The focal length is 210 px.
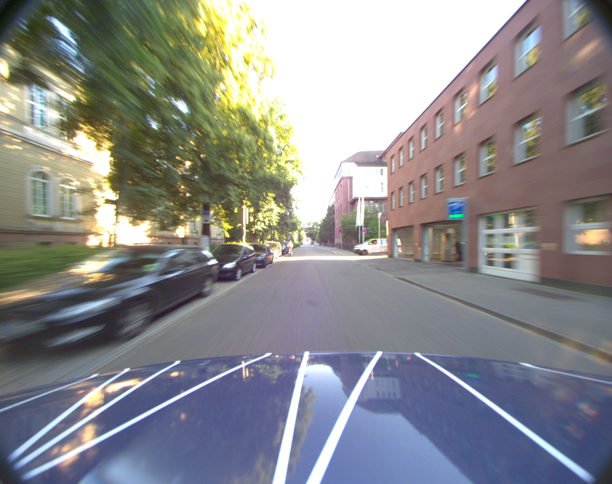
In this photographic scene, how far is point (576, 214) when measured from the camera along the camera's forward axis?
6002 mm

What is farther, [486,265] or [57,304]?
[486,265]

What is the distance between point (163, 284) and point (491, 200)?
11201 mm

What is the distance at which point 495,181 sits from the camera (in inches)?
325

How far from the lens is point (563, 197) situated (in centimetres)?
612

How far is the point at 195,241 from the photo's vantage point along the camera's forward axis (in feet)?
116

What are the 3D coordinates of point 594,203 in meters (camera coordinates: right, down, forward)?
(7.49, -1.07, 5.60)

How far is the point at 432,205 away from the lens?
1227 centimetres

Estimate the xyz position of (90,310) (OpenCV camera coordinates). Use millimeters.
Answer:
(-2963, 900, 2943)

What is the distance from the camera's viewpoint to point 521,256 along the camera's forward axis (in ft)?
24.6

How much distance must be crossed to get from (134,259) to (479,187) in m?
12.0

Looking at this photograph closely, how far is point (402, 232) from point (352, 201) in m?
24.6

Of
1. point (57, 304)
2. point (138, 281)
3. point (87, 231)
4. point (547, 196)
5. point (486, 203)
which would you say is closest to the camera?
point (57, 304)

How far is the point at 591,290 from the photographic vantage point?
5.49 metres

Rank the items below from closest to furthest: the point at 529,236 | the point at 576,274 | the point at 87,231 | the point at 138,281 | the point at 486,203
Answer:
1. the point at 138,281
2. the point at 576,274
3. the point at 529,236
4. the point at 486,203
5. the point at 87,231

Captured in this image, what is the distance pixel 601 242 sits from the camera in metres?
5.67

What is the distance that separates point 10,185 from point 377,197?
41445mm

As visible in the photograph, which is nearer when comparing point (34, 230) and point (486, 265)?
point (486, 265)

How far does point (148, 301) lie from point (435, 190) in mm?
13561

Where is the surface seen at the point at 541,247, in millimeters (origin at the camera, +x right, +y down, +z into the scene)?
(7264, 86, 6654)

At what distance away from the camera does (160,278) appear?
4101mm

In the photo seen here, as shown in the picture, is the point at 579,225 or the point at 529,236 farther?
the point at 529,236

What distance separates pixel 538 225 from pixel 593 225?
1.02m
